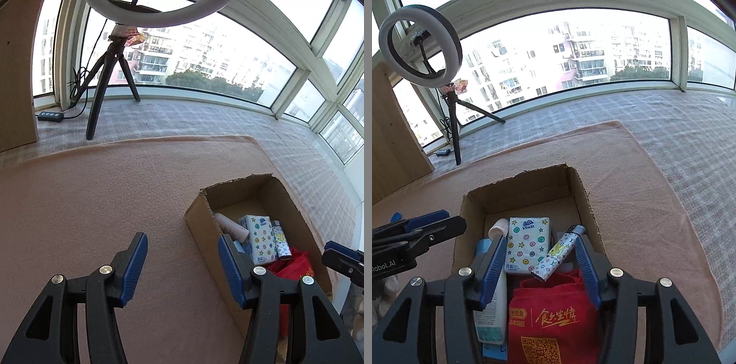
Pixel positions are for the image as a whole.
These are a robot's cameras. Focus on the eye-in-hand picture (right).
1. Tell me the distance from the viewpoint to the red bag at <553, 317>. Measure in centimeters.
Around 12.4 centimeters
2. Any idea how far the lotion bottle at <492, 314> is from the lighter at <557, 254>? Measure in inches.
Around 4.2 inches
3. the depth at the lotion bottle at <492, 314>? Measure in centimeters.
Around 14.4 centimeters
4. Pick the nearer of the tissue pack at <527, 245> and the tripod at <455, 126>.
The tissue pack
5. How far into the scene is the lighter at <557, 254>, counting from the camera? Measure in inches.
Around 7.2 inches
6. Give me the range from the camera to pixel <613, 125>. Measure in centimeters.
Around 37.7 centimeters
